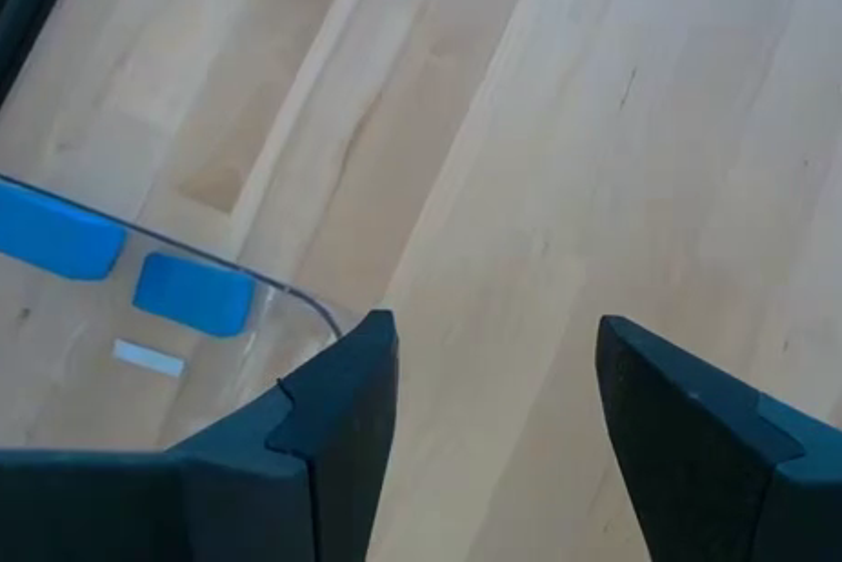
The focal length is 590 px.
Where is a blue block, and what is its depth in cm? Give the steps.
Position in the image: (26, 224)
Edges: (31, 265), (55, 200)
Span in pixels = sqrt((55 - 31)^2 + (265 - 200)^2) = 69 px
True span: about 3.5 cm
Distance from the camera = focal length * true span / span in pixels = 590 * 3.5 / 69 = 29.9 cm
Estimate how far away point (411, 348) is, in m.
0.314
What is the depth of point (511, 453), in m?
0.306
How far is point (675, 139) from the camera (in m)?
0.322
